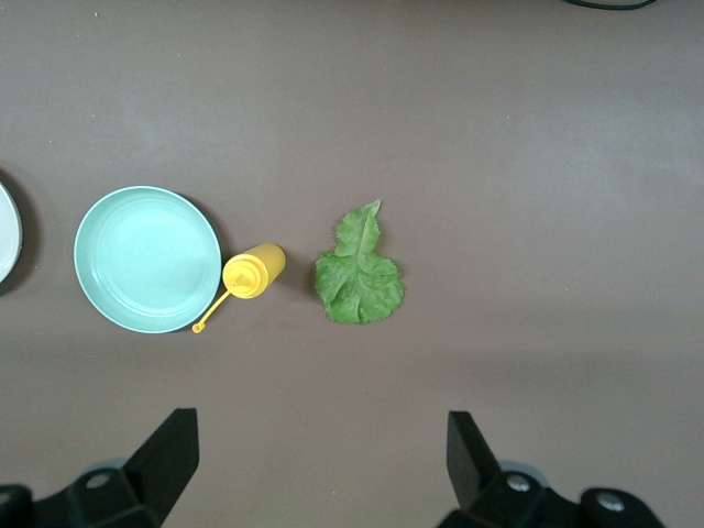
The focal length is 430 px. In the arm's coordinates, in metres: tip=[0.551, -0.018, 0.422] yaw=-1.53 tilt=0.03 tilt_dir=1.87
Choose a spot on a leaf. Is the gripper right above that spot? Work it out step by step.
Leaf: pixel (360, 288)
Going straight down, the gripper lands at: (352, 272)
Gap right in the image ≈ 0.010 m
Gap up in the image ≈ -0.022 m
Image right, in the arm's axes = (cos(yaw), sin(yaw)) = (cos(-1.53), sin(-1.53)) = (0.041, -0.999)
Image up, in the arm's axes = (-sin(yaw), cos(yaw)) = (0.999, 0.041)
Move = gap right × image right + gap up × image up = 0.010 × (0.041, -0.999) + (-0.022) × (0.999, 0.041) = (-0.022, -0.011) m
Goal = tip + move = (0.551, -0.018) + (-0.022, -0.011) = (0.529, -0.029) m
Length of the move = √((-0.022)² + (-0.011)²) = 0.025 m
Lined up (within 0.02 m)? 0.025 ≥ 0.02, so no
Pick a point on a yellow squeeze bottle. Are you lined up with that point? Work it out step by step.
Yellow squeeze bottle: pixel (250, 270)
Going straight down, the gripper lands at: (352, 272)
Gap right in the image ≈ -0.101 m
Gap up in the image ≈ 0.022 m
Image right, in the arm's axes = (cos(yaw), sin(yaw)) = (cos(-1.53), sin(-1.53)) = (0.041, -0.999)
Image up, in the arm's axes = (-sin(yaw), cos(yaw)) = (0.999, 0.041)
Move = gap right × image right + gap up × image up = -0.101 × (0.041, -0.999) + 0.022 × (0.999, 0.041) = (0.018, 0.102) m
Goal = tip + move = (0.551, -0.018) + (0.018, 0.102) = (0.569, 0.084) m
Length of the move = √(0.018² + 0.102²) = 0.104 m
Lined up (within 0.02 m)? 0.104 ≥ 0.02, so no
